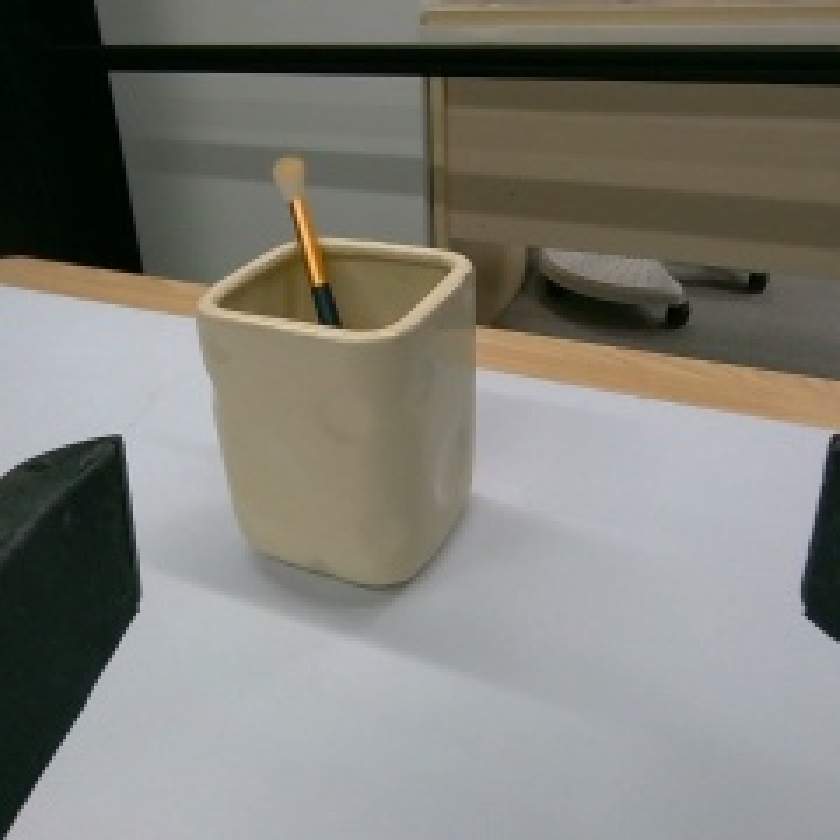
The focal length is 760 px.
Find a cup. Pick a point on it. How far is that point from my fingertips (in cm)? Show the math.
Where the fingertips would meet: pixel (465, 463), depth ≈ 11.2 cm
Cup: pixel (341, 397), depth ≈ 23.6 cm
Ahead = object depth - fingertip depth = 23.6 - 11.2 = 12.4 cm
Right of the fingertips ≈ -2.9 cm
Down from the fingertips ≈ -1.3 cm
Distance = √(ahead² + right² + down²) = √(12.4² + (-2.9)² + (-1.3)²) = 12.8 cm
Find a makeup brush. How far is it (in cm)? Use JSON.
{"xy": [288, 173], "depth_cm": 29.7}
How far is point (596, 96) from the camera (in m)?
1.288
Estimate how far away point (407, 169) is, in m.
1.489
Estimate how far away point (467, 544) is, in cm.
30.6
